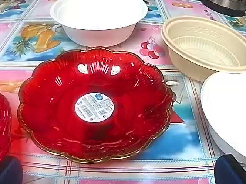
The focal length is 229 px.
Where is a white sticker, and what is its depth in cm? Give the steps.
Position in the image: (95, 106)
Endpoints: (74, 107), (114, 107)
Apparent size = 114 - 74 = 40 px
True size ≈ 4.5 cm
Depth = focal length * true size / apparent size = 229 * 4.5 / 40 = 25.8 cm
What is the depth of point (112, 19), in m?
0.393
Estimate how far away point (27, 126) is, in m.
0.200
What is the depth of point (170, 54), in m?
0.297
